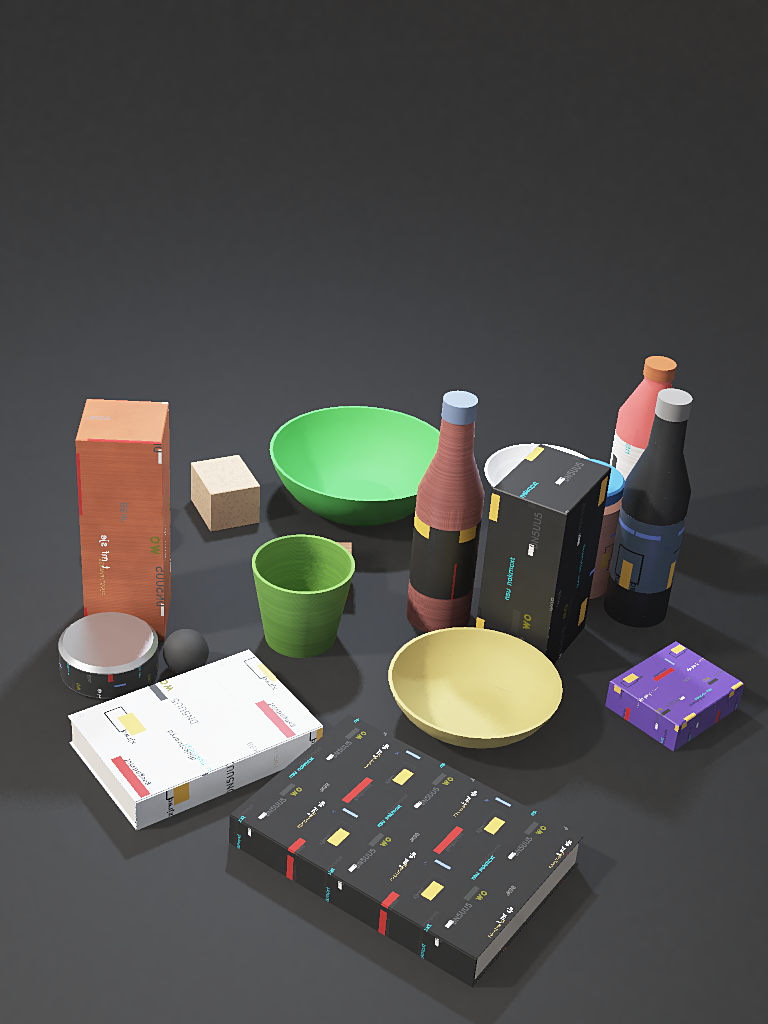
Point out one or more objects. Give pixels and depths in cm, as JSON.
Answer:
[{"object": "box", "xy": [674, 695], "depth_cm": 132.0}]

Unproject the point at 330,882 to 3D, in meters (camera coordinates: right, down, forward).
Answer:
(-0.039, 0.271, 1.125)

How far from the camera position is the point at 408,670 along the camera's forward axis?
4.379 feet

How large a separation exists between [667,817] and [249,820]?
1.108 ft

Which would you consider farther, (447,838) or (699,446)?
(699,446)

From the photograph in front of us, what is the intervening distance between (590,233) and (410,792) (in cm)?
126.3

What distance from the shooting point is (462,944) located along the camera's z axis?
107.3 centimetres

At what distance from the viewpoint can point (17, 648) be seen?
1362mm

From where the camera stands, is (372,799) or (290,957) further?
(372,799)

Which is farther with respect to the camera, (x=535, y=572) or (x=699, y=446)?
(x=699, y=446)

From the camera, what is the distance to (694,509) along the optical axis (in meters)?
1.631

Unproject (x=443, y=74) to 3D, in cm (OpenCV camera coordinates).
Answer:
(11.1, -81.4, 286.2)

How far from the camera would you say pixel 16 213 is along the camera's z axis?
2.181 meters

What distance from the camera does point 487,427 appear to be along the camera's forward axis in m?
1.751

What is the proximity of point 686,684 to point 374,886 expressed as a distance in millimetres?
369

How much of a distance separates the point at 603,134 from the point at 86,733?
1.740 metres

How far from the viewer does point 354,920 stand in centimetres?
112.3

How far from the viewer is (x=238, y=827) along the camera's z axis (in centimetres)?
116.5
